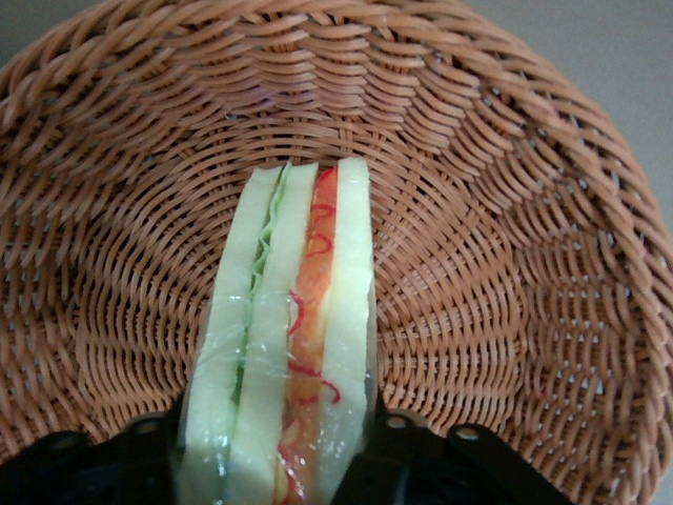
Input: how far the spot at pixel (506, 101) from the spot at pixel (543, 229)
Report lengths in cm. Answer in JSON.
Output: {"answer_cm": 5.5}
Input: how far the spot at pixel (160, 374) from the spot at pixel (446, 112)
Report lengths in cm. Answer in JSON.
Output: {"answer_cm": 17.4}
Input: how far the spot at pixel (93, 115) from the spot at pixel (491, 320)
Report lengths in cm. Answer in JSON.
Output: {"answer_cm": 18.4}
